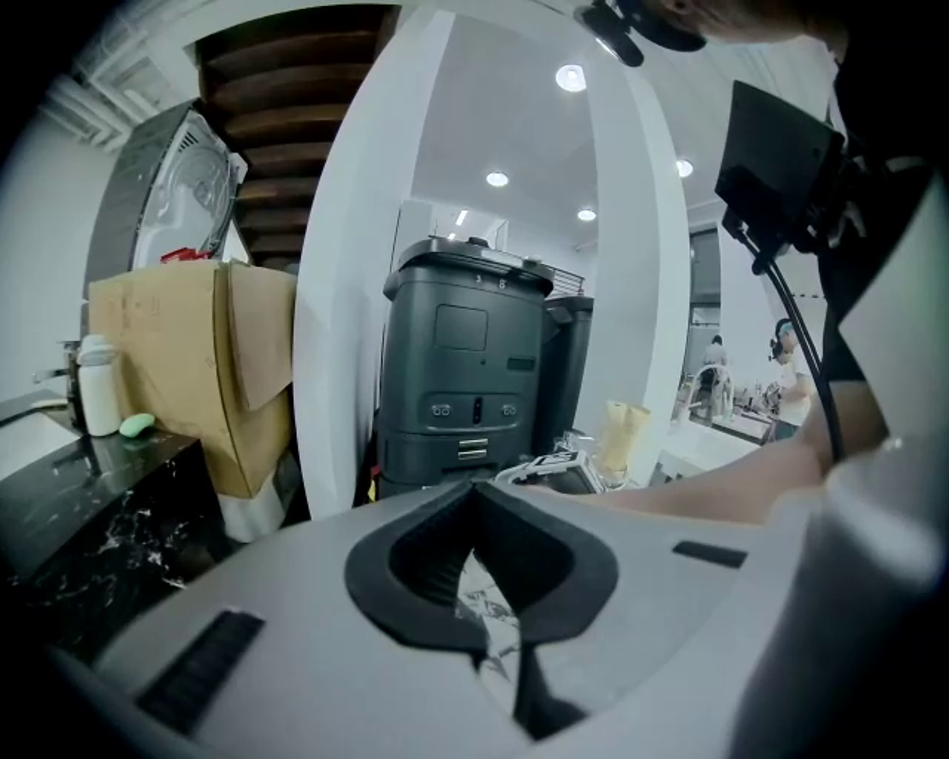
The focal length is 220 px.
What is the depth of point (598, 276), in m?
0.648
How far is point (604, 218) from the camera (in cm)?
59.9
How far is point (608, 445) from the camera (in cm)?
41.2
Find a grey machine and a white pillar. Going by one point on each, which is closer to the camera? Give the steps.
Grey machine: pixel (467, 371), depth ≈ 65.6 cm
White pillar: pixel (334, 297), depth ≈ 45.3 cm
Compare the depths: 45.3 < 65.6
Closer to the camera: white pillar
